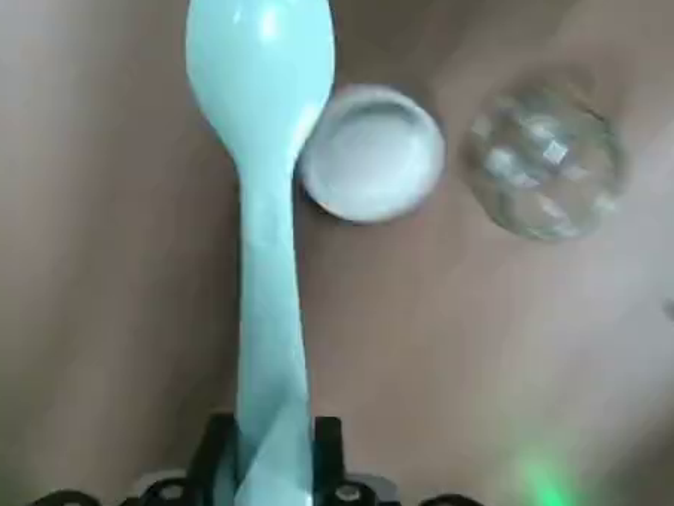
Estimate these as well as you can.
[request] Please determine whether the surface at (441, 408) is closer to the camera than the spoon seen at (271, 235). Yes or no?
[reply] no
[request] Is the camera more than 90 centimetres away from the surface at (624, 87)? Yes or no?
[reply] no
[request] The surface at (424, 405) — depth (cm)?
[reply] roughly 55.0 centimetres
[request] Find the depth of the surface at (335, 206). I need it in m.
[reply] roughly 0.367 metres
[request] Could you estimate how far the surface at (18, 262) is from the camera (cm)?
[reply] roughly 35.9 centimetres
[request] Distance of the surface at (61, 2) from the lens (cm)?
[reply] roughly 27.7 centimetres
